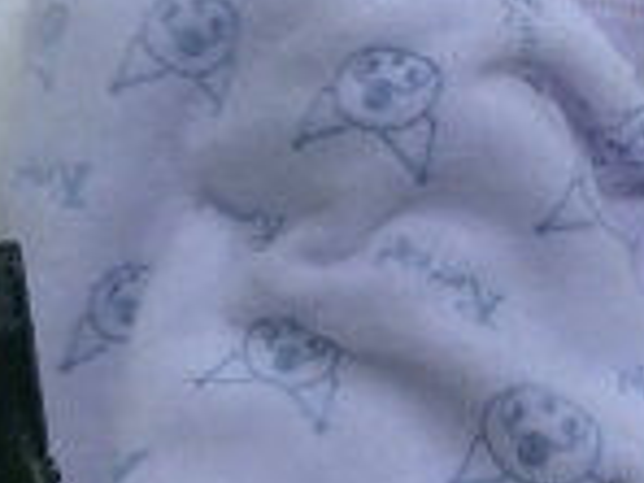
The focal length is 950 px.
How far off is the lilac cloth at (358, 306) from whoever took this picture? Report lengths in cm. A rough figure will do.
18 centimetres.
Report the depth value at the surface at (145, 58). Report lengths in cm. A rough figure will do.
20 centimetres.
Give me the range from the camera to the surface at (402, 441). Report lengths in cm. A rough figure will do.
17 centimetres.
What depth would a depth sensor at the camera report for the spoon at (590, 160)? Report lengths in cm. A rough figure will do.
Can't see any spoon.
